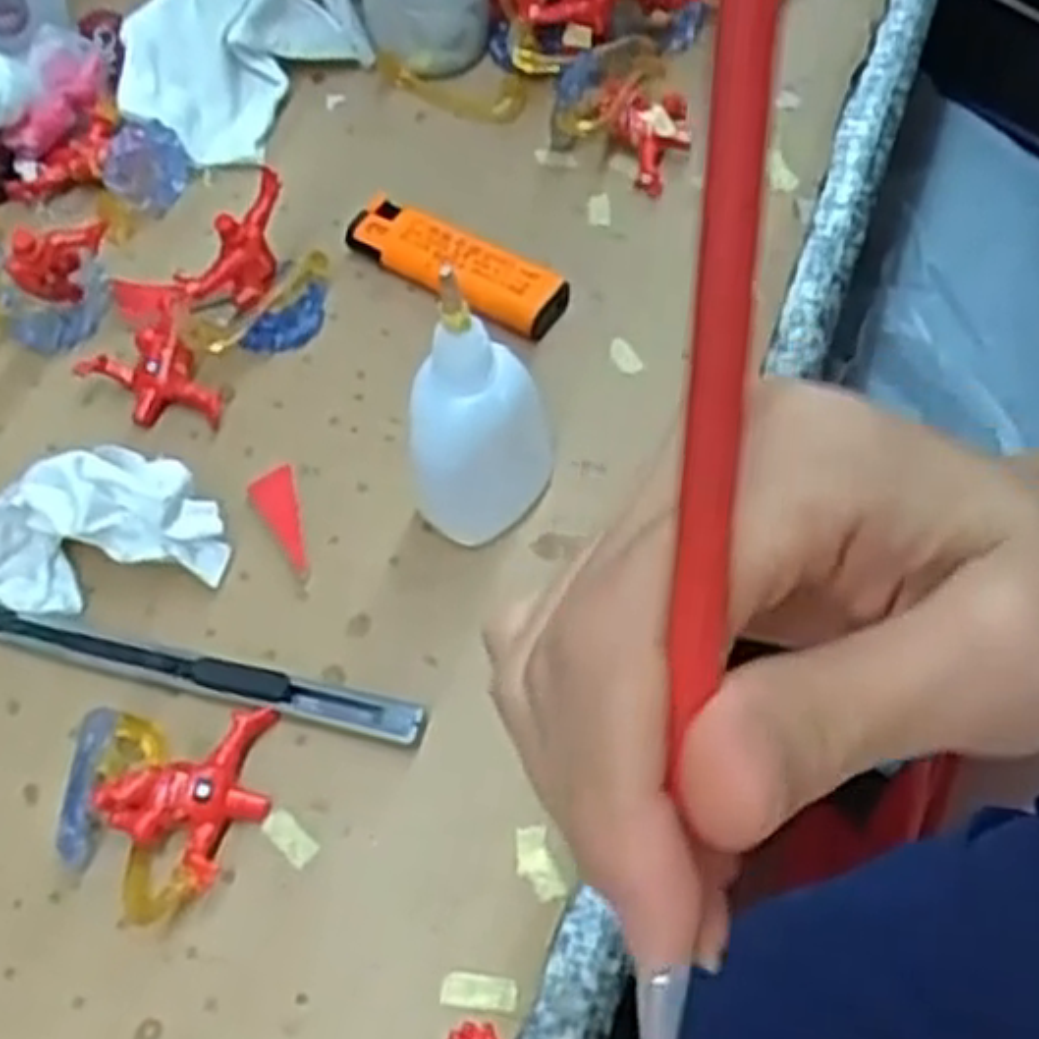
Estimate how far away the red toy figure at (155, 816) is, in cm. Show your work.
Opposite edges: (63, 810), (272, 810)
Real size ~ 5.4 cm
Apparent size = 272 - 63 = 209 px
Focal length ~ 1330 px
Depth = focal length * real size / apparent size = 1330 * 5.4 / 209 = 34.4 cm
